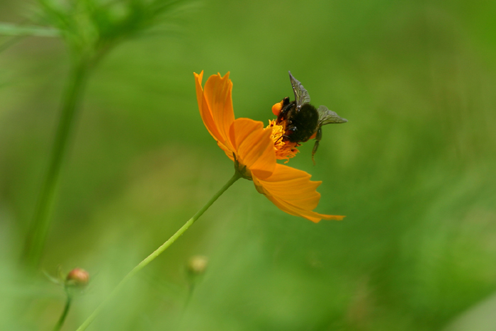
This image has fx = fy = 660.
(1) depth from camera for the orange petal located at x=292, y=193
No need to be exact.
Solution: 17 centimetres
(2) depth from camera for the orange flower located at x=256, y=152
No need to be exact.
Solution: 17 centimetres
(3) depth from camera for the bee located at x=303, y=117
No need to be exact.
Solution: 20 centimetres
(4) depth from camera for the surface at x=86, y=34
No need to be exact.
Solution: 23 centimetres
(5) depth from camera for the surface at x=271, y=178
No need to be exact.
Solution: 17 centimetres
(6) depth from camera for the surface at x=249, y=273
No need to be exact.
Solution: 28 centimetres
